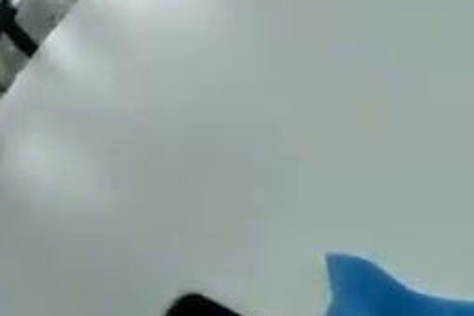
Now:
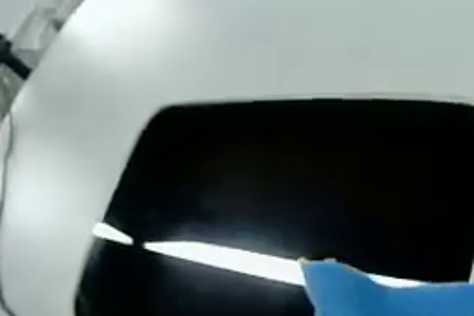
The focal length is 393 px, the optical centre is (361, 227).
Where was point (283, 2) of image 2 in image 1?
[400, 131]
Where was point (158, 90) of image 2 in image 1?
[185, 228]
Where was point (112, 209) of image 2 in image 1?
out of view
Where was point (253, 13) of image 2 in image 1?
[348, 134]
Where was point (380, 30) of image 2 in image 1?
out of view
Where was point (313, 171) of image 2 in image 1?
out of view
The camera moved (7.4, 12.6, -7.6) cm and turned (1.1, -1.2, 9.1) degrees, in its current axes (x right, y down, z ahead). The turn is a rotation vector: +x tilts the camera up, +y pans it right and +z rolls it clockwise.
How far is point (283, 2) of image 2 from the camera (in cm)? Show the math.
In image 1: (400, 131)
Lens distortion: too large to triangulate
Depth ~ 25.8 cm
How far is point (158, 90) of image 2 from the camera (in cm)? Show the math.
In image 1: (185, 228)
Lens distortion: too large to triangulate
Depth ~ 26.5 cm
